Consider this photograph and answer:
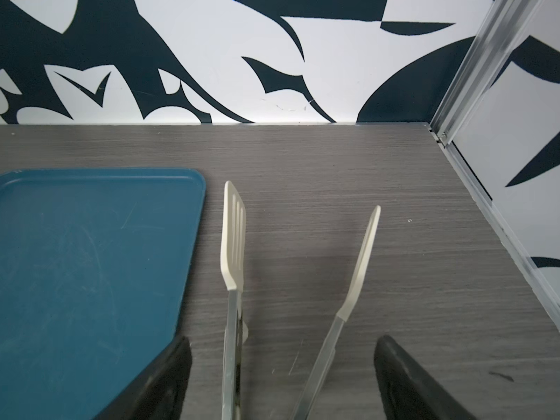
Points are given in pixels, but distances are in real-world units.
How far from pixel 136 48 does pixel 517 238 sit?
58.3 cm

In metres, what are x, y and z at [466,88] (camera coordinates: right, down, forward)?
(0.302, -0.184, 0.378)

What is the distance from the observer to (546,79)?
282 mm

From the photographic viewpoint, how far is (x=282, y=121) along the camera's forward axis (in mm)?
432

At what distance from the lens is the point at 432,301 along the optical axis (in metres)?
0.226

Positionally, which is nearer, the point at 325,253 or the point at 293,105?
the point at 325,253

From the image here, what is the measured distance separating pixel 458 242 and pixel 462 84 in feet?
0.882

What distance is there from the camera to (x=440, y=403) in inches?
2.37

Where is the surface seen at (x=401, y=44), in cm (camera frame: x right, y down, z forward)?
(18.2, -23.0, 35.1)

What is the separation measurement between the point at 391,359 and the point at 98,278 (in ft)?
0.842

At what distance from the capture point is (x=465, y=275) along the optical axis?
0.793ft

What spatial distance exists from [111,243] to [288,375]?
0.702ft

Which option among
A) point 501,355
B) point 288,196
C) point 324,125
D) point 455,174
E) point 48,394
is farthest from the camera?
point 324,125

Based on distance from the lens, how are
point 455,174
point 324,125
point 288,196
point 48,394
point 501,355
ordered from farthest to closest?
point 324,125 → point 455,174 → point 288,196 → point 501,355 → point 48,394

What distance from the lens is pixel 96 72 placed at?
0.366 m

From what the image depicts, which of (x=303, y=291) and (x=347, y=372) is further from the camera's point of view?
(x=303, y=291)

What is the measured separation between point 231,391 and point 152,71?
412 millimetres

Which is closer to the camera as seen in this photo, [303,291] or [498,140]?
[303,291]

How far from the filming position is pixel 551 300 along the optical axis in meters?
0.256

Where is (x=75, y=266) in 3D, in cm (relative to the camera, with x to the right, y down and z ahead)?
(-20.0, 5.2, 23.3)

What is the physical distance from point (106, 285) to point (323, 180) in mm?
263

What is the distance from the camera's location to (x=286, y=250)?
0.835 feet

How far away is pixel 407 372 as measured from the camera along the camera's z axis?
7.1 centimetres
